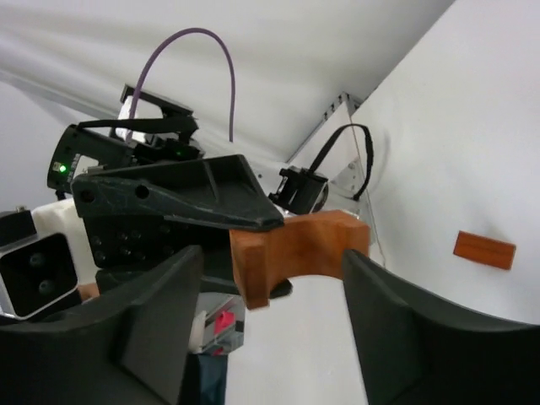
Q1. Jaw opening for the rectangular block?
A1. 3.0 centimeters

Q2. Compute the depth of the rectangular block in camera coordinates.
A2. 37.9 centimeters

